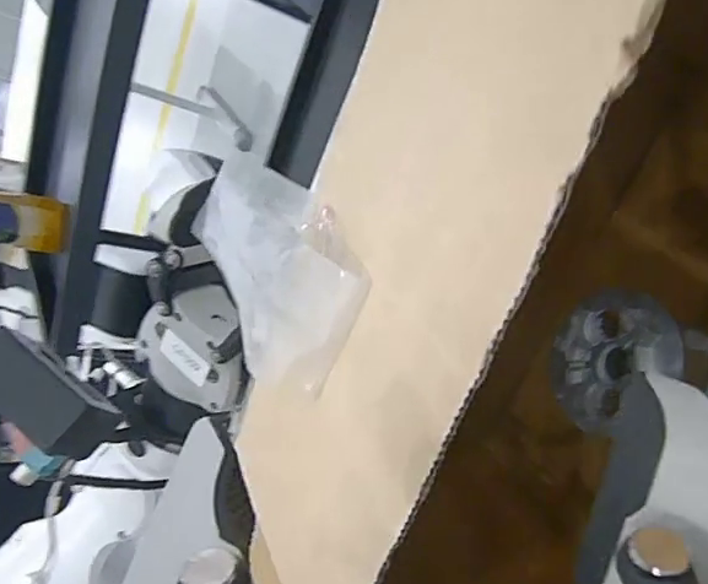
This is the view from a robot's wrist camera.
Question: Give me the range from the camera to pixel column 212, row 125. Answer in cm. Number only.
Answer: 193.9

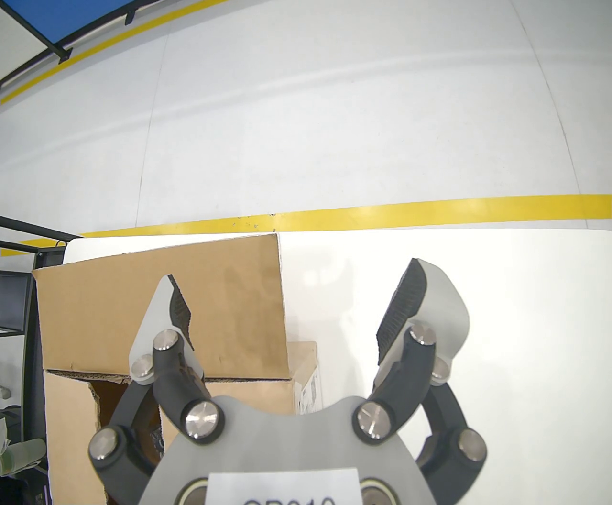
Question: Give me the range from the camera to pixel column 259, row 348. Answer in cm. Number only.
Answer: 18.6

